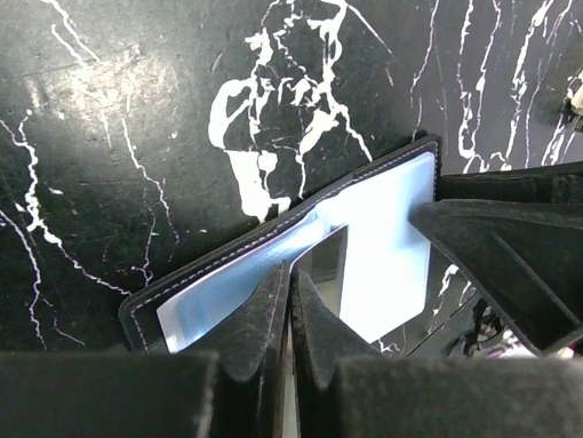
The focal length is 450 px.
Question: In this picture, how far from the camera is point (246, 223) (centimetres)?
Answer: 15.4 cm.

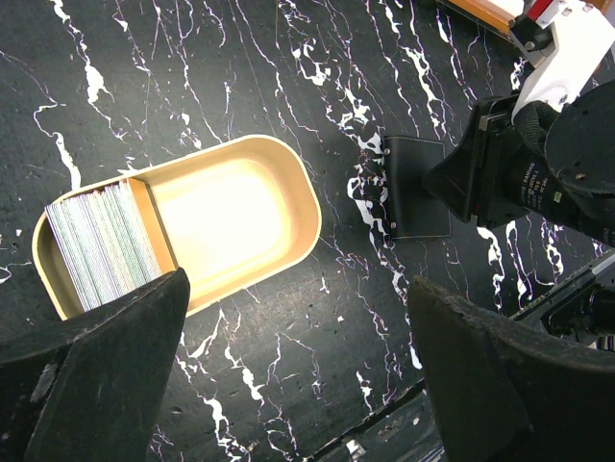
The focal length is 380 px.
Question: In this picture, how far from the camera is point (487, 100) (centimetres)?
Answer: 26.4 cm.

